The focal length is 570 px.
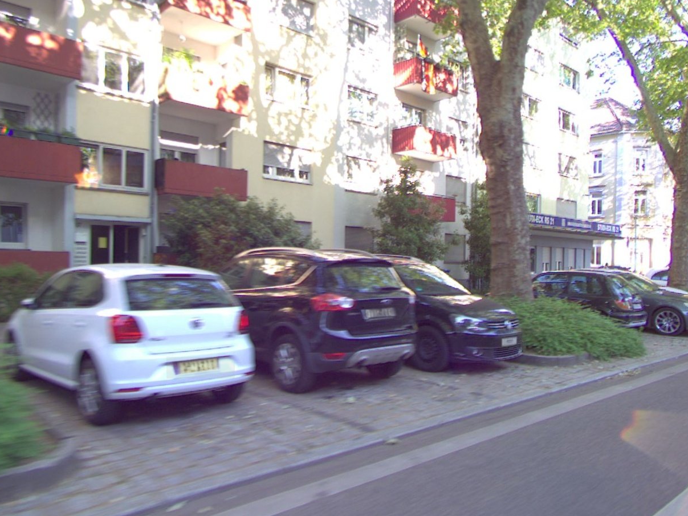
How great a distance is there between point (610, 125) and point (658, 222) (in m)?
8.88

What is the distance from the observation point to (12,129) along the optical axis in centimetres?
1362

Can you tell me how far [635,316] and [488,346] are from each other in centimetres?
626

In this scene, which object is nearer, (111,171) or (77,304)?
(77,304)

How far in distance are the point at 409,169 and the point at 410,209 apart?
288 centimetres

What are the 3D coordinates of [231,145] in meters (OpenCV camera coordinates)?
(-3.90, -3.73, 19.33)

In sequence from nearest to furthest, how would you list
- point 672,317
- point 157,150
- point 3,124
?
point 672,317 → point 3,124 → point 157,150

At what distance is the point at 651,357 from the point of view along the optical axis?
1014 cm

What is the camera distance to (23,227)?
15812mm

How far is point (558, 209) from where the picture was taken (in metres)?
36.7

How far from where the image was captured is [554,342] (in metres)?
9.52

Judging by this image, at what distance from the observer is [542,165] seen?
3512 centimetres

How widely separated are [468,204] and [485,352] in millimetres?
22241

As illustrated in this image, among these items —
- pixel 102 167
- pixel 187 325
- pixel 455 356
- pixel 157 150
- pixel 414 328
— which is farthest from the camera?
pixel 102 167

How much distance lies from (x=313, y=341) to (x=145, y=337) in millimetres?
2069

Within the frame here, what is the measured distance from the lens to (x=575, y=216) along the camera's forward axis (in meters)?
34.6

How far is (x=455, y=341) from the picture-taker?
8059 mm

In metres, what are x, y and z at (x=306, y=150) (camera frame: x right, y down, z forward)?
(-1.46, -4.01, 21.93)

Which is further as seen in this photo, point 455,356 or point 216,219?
point 216,219

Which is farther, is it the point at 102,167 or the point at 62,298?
the point at 102,167

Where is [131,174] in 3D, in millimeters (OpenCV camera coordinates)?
(-6973, -2641, 18090)

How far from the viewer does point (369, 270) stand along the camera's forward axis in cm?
781

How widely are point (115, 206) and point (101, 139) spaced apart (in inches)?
75.0
